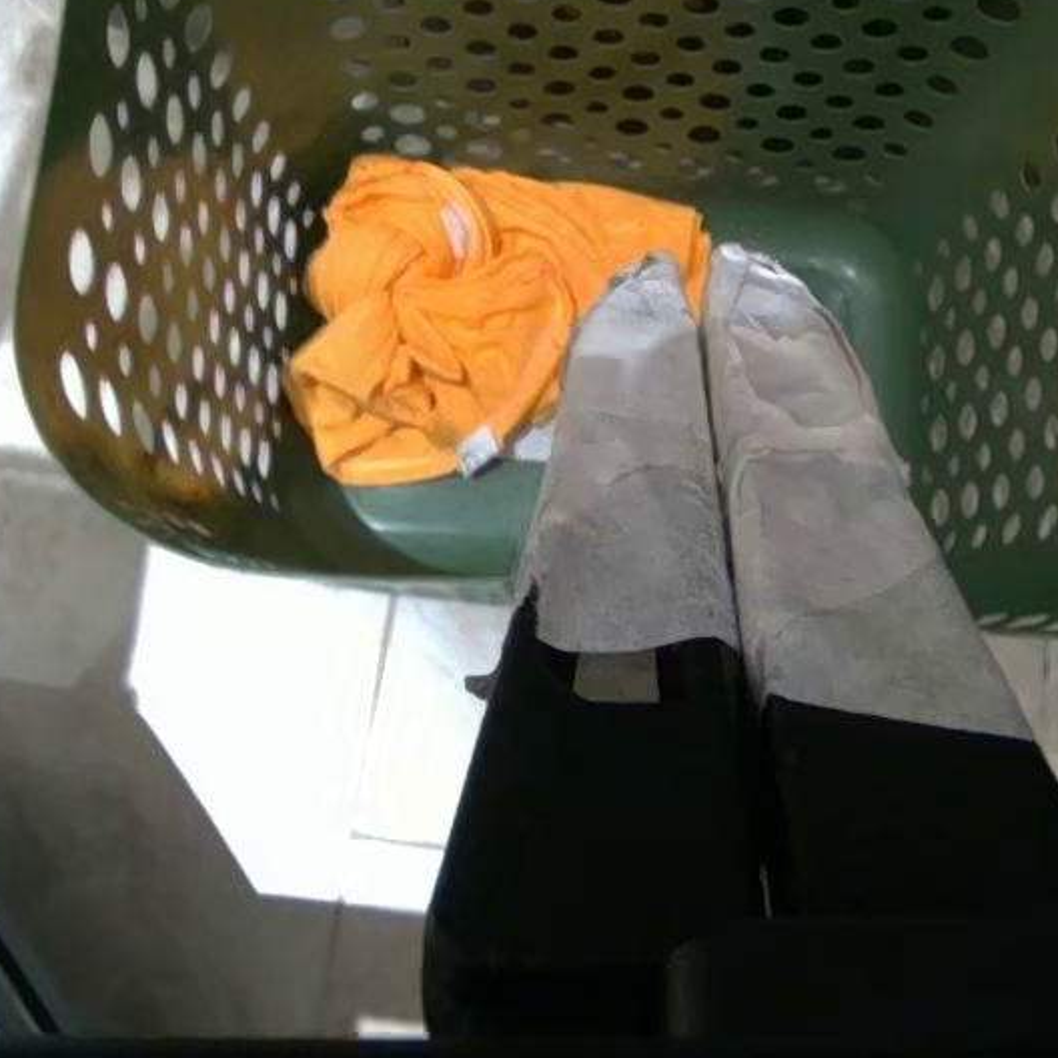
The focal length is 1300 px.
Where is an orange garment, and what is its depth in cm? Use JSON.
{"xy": [463, 265], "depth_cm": 62.5}
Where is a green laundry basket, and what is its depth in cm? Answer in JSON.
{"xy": [898, 35], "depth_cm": 52.2}
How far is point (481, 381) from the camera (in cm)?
62.0
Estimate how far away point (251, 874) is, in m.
0.591
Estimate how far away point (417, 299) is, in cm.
61.2
